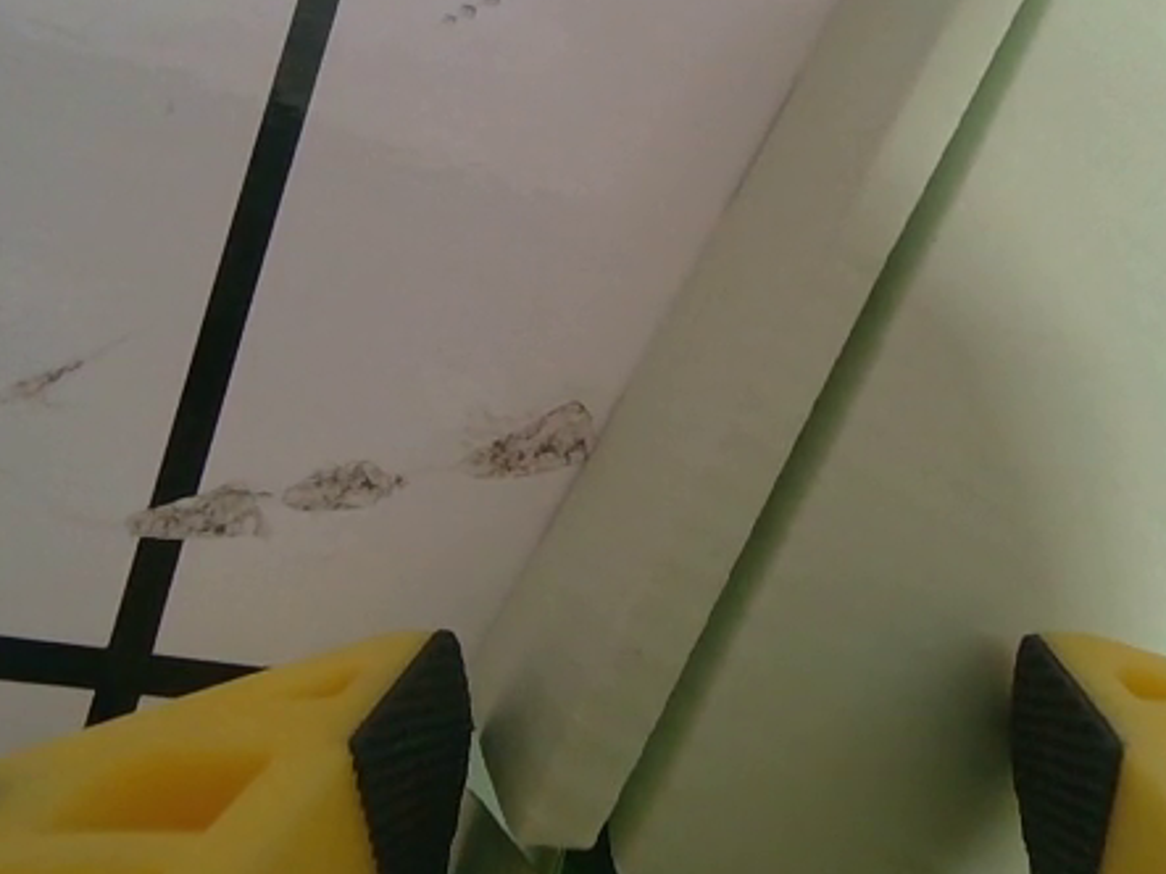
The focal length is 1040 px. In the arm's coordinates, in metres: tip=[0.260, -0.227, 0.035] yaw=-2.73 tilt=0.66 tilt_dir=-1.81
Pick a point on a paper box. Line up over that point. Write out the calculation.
Paper box: at (1080, 319)
Spot straight below the gripper: (737, 679)
Error right in the image ≈ 0.032 m
Error up in the image ≈ 0.033 m
Image right, in the arm's axes = (cos(yaw), sin(yaw)) = (cos(-2.73), sin(-2.73)) = (-0.916, -0.400)
Image up, in the arm's axes = (-sin(yaw), cos(yaw)) = (0.400, -0.916)
Move = error right * image right + error up * image up = 0.032 * (-0.916, -0.400) + 0.033 * (0.400, -0.916) = (-0.016, -0.043) m
Goal = tip + move = (0.260, -0.227) + (-0.016, -0.043) = (0.244, -0.270) m
Distance to move = sqrt((-0.016)^2 + (-0.043)^2) = 0.046 m
Lined up before the move (within 0.02 m)? 0.046 >= 0.02, so no
